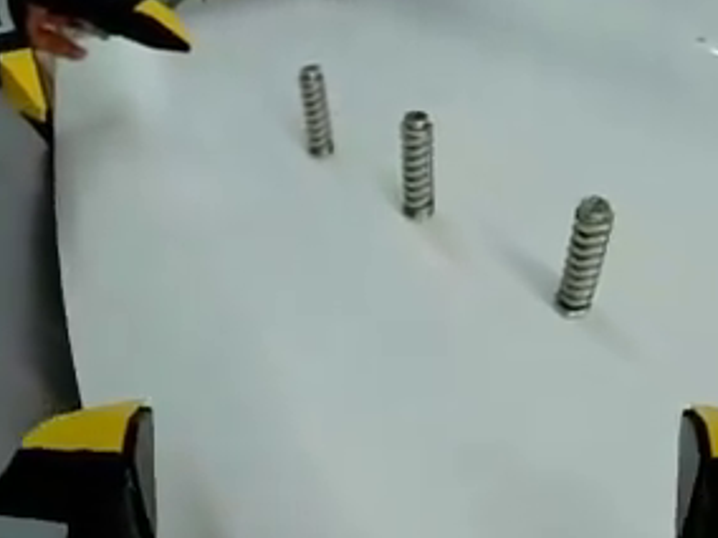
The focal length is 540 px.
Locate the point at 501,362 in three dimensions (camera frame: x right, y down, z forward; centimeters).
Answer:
(5.8, 3.9, 21.3)

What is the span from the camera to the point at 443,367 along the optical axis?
216 millimetres

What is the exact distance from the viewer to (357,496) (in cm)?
18.0

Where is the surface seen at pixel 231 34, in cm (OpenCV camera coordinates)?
(-14.4, -25.2, 53.4)

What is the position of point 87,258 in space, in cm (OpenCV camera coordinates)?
(-15.8, -0.1, 28.4)

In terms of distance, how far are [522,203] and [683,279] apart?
0.098 meters

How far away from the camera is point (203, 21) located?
1.907 feet

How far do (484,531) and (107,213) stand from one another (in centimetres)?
27.8

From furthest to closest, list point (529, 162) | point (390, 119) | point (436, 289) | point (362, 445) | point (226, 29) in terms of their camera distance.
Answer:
point (226, 29)
point (390, 119)
point (529, 162)
point (436, 289)
point (362, 445)

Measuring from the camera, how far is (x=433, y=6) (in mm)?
545

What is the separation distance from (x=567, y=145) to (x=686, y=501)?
275 millimetres

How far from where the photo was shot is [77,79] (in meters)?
0.495

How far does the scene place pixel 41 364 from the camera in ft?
0.791

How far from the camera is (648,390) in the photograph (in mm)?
192

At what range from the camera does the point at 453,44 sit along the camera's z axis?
1.500ft

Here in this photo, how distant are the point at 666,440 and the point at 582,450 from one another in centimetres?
3.4

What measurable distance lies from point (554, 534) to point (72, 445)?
5.83 inches

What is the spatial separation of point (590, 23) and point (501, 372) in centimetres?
44.5

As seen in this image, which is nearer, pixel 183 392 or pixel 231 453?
pixel 231 453

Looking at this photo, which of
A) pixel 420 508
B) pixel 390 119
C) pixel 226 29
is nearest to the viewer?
pixel 420 508

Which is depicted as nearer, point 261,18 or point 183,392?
point 183,392

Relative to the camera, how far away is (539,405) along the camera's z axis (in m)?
0.196

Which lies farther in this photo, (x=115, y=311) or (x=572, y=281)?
(x=115, y=311)
